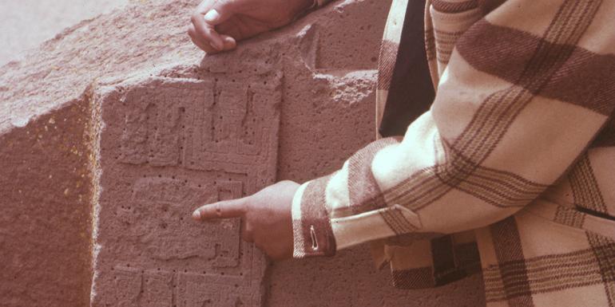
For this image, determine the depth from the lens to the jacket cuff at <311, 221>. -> 187 centimetres
